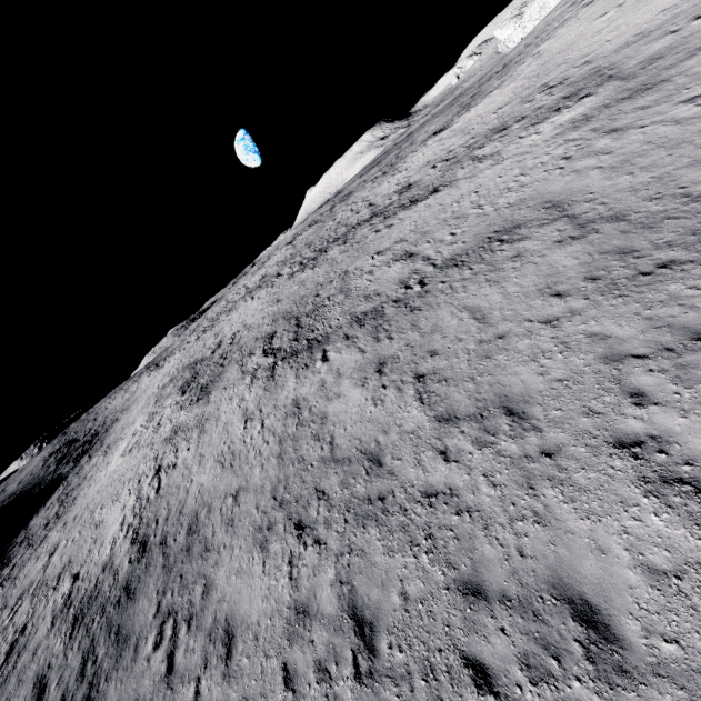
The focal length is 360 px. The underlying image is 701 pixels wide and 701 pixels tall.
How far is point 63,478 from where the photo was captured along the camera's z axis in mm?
42501

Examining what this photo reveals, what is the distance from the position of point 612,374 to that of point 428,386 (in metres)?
4.76

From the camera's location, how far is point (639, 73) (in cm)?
1620

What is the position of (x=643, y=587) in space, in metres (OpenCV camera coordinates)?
(4.39, 3.55, 5.34)

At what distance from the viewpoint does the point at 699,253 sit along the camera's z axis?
8.54 metres

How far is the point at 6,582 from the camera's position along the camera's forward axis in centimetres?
2479

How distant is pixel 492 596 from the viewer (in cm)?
638

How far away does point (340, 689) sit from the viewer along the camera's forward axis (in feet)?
22.2

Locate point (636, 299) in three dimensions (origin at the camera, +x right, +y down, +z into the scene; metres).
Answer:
(7.04, -1.26, 8.78)

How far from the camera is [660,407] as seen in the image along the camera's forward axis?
6.85 meters

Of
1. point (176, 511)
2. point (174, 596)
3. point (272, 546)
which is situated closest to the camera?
point (272, 546)

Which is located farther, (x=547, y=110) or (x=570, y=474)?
(x=547, y=110)

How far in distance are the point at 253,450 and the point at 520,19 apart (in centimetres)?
8042

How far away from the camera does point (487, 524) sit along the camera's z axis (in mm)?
7269

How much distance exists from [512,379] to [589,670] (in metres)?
5.82

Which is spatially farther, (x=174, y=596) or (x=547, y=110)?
(x=547, y=110)

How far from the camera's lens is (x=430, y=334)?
13.0 m

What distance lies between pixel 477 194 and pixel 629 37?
39.9ft

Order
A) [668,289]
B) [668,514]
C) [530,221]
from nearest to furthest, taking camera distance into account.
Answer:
[668,514] → [668,289] → [530,221]

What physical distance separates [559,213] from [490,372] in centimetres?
749

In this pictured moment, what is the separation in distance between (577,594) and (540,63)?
36630 millimetres

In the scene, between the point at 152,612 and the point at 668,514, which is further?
the point at 152,612

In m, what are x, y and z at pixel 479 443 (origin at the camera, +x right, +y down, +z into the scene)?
(3.14, 2.27, 8.67)
